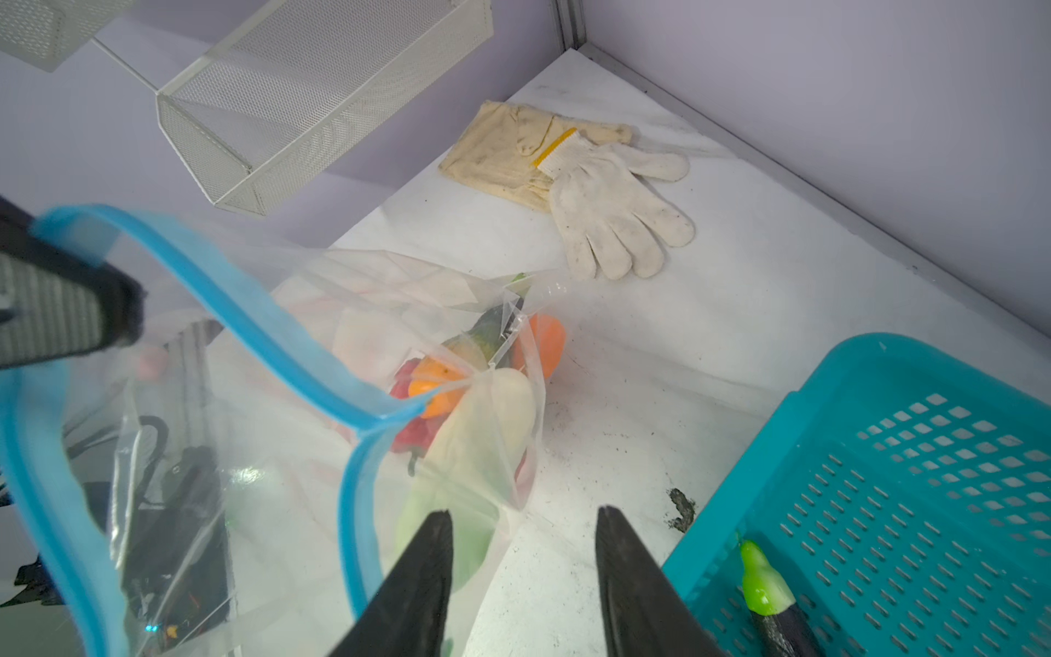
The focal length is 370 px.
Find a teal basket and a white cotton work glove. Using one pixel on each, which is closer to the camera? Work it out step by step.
Teal basket: pixel (888, 489), depth ≈ 26.6 cm
White cotton work glove: pixel (604, 206), depth ≈ 42.1 cm
Depths: 26.6 < 42.1
Answer: teal basket
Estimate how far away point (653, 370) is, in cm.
34.8
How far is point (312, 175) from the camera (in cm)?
39.9
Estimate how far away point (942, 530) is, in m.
0.25
